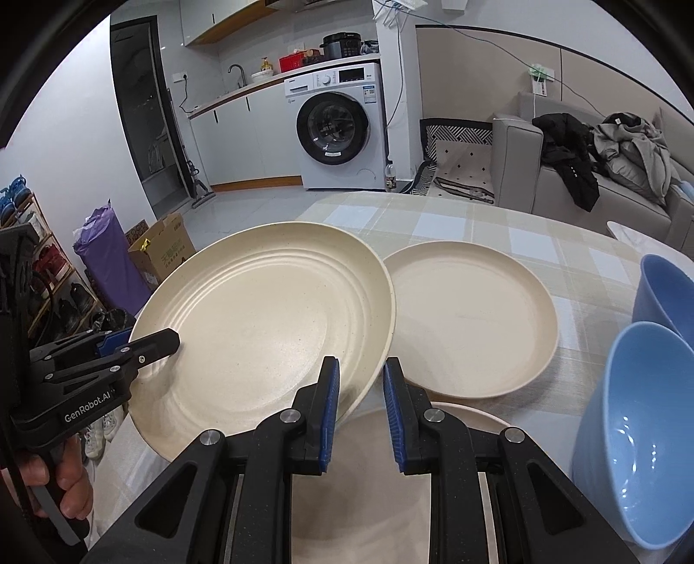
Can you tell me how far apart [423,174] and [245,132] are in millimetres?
1574

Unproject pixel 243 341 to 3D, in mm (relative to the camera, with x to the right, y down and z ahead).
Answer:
(-80, 29, 171)

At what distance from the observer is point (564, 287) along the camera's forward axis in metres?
0.261

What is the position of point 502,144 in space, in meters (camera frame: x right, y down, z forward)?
(0.799, -0.865, 1.140)

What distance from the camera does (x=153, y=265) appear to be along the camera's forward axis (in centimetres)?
109.1

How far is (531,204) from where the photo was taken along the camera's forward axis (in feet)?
3.894

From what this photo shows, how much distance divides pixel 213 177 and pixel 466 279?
298.1cm

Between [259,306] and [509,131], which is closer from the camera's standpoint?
[259,306]

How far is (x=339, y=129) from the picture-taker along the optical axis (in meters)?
1.570

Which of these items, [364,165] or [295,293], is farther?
[364,165]

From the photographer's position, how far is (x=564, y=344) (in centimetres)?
20.7

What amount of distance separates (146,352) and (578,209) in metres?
1.715

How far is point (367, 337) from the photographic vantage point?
147 mm

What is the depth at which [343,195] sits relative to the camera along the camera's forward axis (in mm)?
515

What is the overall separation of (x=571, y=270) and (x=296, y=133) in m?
1.953

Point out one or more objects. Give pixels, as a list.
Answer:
- sofa [613,199]

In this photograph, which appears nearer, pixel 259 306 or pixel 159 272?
pixel 259 306

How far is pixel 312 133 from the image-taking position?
1553mm
